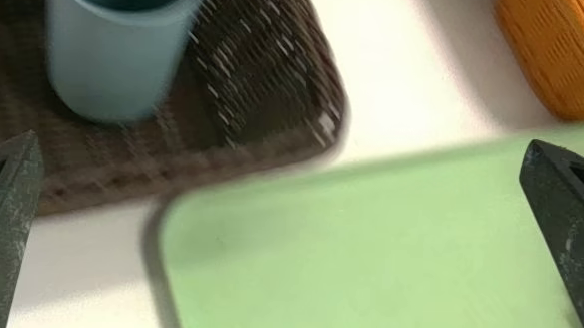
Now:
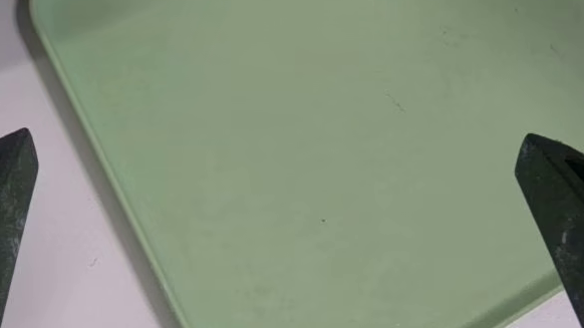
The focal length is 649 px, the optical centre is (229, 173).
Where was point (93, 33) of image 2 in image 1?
[207, 267]
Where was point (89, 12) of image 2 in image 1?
[206, 247]
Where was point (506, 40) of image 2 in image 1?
out of view
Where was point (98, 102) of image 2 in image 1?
out of view
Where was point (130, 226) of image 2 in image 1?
out of view
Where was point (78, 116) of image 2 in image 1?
out of view
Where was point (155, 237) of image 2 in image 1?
out of view
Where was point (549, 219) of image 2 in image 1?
on the gripper
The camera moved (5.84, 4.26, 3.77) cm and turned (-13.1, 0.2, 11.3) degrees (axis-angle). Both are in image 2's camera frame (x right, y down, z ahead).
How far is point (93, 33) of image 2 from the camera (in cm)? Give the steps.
Match in image 1: (207, 267)
Lens distortion: small
Corrected for the turn = (207, 267) rotated by (13.1, -0.2, -11.3) degrees = (209, 121)
Shift in x = 209 - 93 = 116 px
Pixels from centre = 209 - 229 = -20 px
Depth = (focal length * move right - pixels from centre * move ahead) / shift = (649 * 5.84 - (-20) * 3.77) / 116 = (3790.16 - (-75.4)) / 116 = 3865.56 / 116 = 33.3 cm
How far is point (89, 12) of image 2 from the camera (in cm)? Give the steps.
Match in image 1: (206, 247)
Lens distortion: small
Corrected for the turn = (206, 247) rotated by (13.1, -0.2, -11.3) degrees = (204, 102)
Shift in x = 204 - 89 = 115 px
Pixels from centre = 204 - 229 = -25 px
Depth = (focal length * move right - pixels from centre * move ahead) / shift = (649 * 5.84 - (-25) * 3.77) / 115 = (3790.16 - (-94.25)) / 115 = 3884.41 / 115 = 33.8 cm
